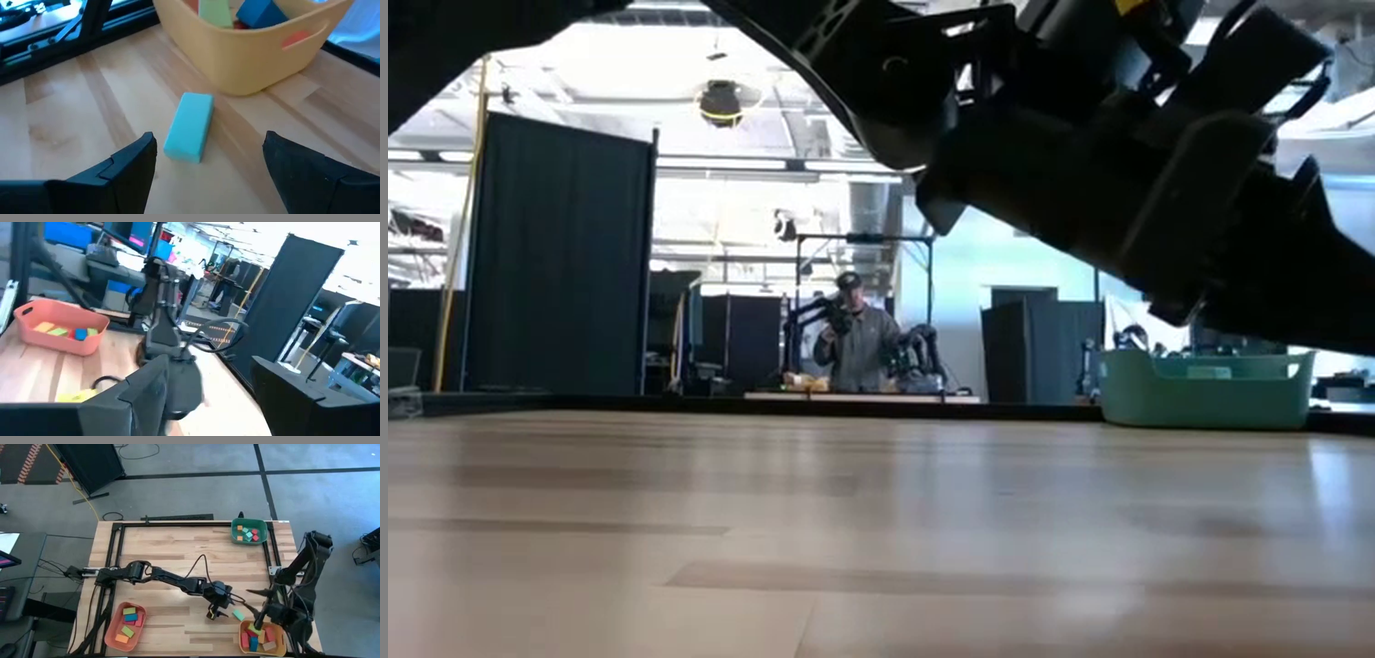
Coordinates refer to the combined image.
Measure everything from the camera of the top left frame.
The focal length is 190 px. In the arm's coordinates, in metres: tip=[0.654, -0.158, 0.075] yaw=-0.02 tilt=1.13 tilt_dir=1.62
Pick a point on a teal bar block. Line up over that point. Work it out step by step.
Teal bar block: pixel (189, 126)
Going straight down, the gripper lands at: (214, 179)
Gap right in the image ≈ -0.016 m
Gap up in the image ≈ 0.036 m
Image right, in the arm's axes = (cos(yaw), sin(yaw)) = (cos(-0.02), sin(-0.02)) = (1.000, -0.020)
Image up, in the arm's axes = (-sin(yaw), cos(yaw)) = (0.020, 1.000)
Move = gap right × image right + gap up × image up = -0.016 × (1.000, -0.020) + 0.036 × (0.020, 1.000) = (-0.015, 0.036) m
New position = tip + move = (0.654, -0.158) + (-0.015, 0.036) = (0.639, -0.122) m
Distance to move = √((-0.015)² + 0.036²) = 0.039 m
Lined up to begin with (within 0.02 m)? 0.039 ≥ 0.02, so no
